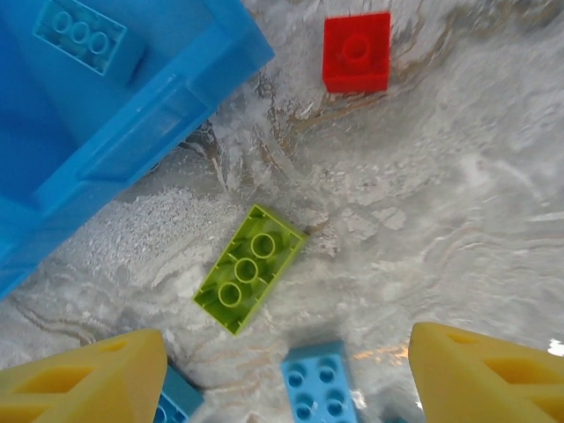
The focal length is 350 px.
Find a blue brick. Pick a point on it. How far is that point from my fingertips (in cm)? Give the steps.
Where the fingertips would meet: pixel (287, 342), depth: about 9.3 cm
Blue brick: pixel (319, 383), depth: about 17.0 cm
Forward = object depth - fingertip depth = 17.0 - 9.3 = 7.7 cm
Right of the fingertips: about 1.7 cm
Down from the fingertips: about 5.0 cm
Straight-line distance = sqrt(forward^2 + right^2 + down^2) = sqrt(7.7^2 + 1.7^2 + 5.0^2) = 9.3 cm
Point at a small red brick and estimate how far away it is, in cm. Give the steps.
Pixel: (356, 51)
Edges: (322, 52), (390, 52)
Span in pixels = 390 - 322 = 68 px
Physical span: about 3.3 cm
Distance = focal length * physical span / span in pixels = 350 * 3.3 / 68 = 17.0 cm
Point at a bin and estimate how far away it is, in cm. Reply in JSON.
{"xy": [132, 106], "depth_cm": 15.8}
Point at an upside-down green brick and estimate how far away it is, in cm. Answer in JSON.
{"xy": [249, 269], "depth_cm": 18.6}
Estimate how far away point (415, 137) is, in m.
0.18
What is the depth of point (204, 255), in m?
0.21
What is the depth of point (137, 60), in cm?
21.4
